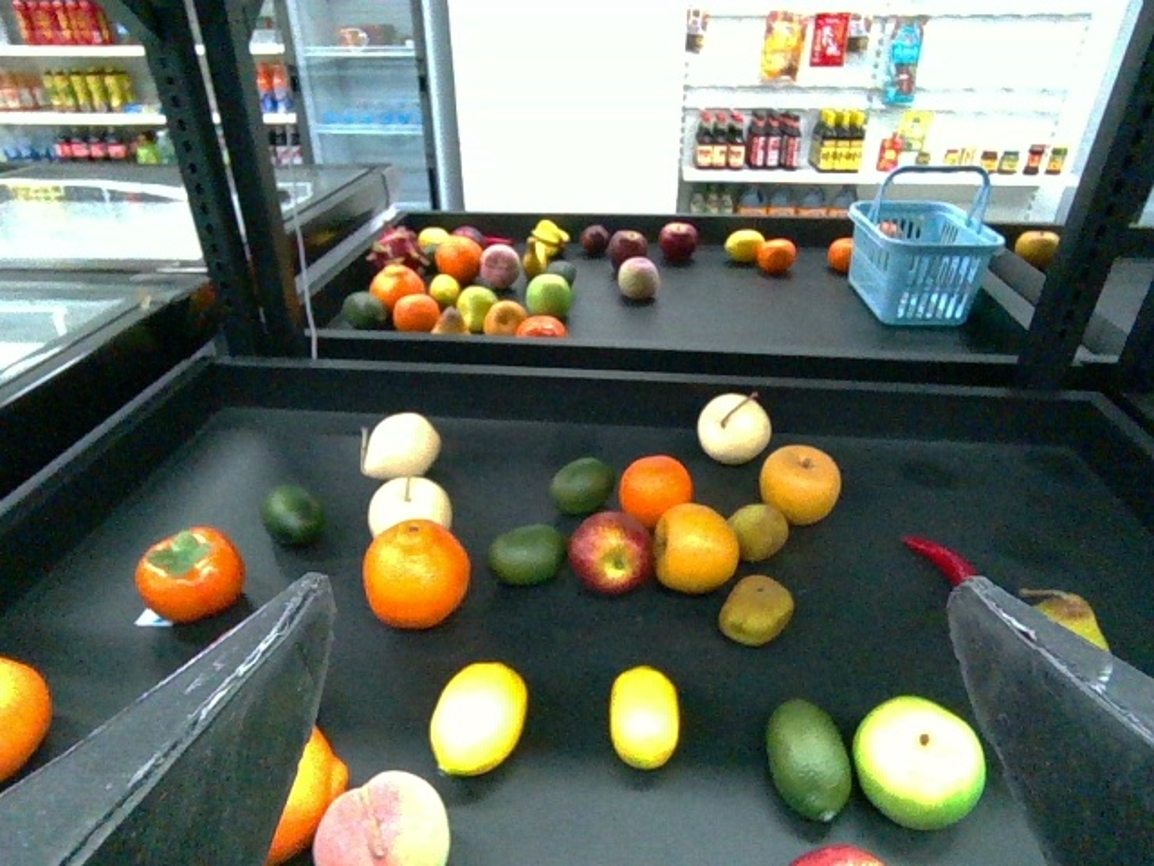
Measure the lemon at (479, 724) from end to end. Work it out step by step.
Physical size ≈ 8.2 cm
Edges: (479, 663), (479, 774)
Size in the image = 774 - 663 = 111 px
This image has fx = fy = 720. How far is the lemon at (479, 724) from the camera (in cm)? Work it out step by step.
Depth = focal length * physical size / size in the image = 720 * 8.2 / 111 = 53.2 cm
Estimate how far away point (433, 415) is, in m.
1.031
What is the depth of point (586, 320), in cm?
134.9
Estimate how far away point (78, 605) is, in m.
0.702
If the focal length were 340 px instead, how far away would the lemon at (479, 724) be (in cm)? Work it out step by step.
Depth = focal length * physical size / size in the image = 340 * 8.2 / 111 = 25.1 cm
